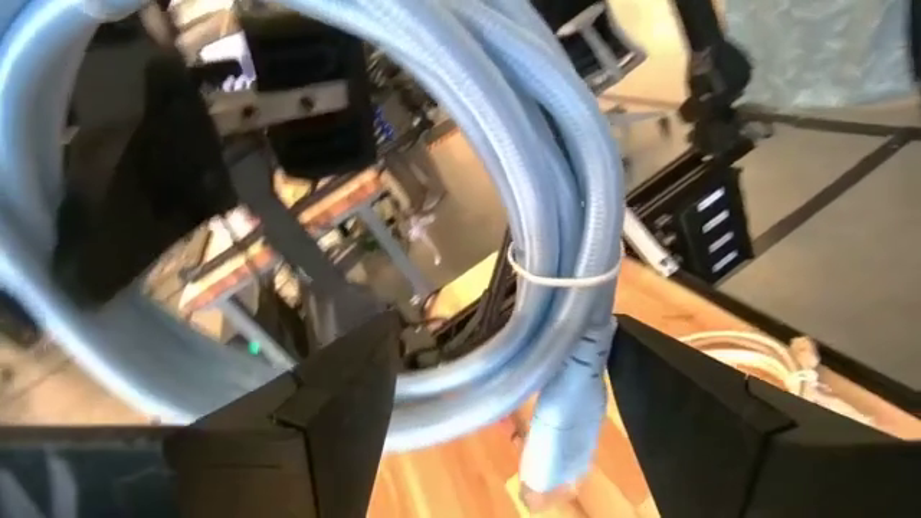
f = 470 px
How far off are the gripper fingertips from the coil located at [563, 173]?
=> Around 41 millimeters, I'd say.
